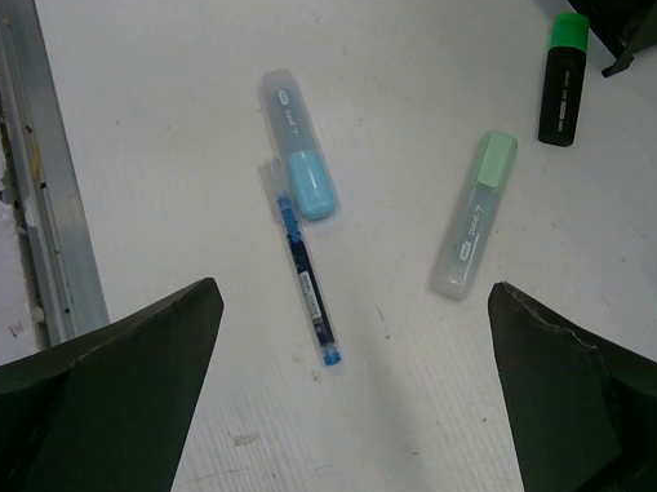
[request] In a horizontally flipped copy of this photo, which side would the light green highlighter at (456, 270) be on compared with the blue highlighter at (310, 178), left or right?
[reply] Left.
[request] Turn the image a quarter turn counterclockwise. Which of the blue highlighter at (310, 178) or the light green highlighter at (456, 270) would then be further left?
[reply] The blue highlighter.
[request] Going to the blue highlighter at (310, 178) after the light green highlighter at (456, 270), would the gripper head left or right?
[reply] Left.
